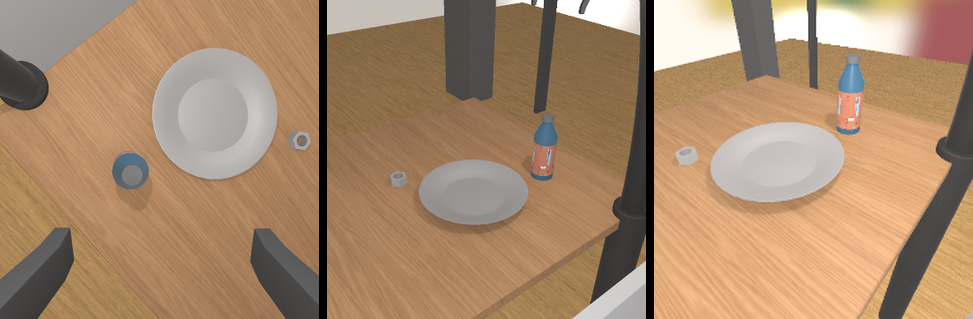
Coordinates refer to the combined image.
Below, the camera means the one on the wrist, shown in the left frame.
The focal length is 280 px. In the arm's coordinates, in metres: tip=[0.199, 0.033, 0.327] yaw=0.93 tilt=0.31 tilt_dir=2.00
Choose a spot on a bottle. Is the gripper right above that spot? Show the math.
Bottle: pixel (130, 171)
Going straight down, the gripper lands at: (135, 181)
Offset right in the image ≈ -0.008 m
Offset up in the image ≈ 0.014 m
Image right, in the arm's axes = (cos(yaw), sin(yaw)) = (cos(0.93), sin(0.93)) = (0.598, 0.802)
Image up, in the arm's axes = (-sin(yaw), cos(yaw)) = (-0.802, 0.598)
Move = offset right × image right + offset up × image up = -0.008 × (0.598, 0.802) + 0.014 × (-0.802, 0.598) = (-0.016, 0.002) m
Target = tip + move = (0.199, 0.033) + (-0.016, 0.002) = (0.183, 0.035) m
Length of the move = √((-0.016)² + 0.002²) = 0.016 m
Lined up (within 0.02 m)? 0.016 < 0.02, so yes
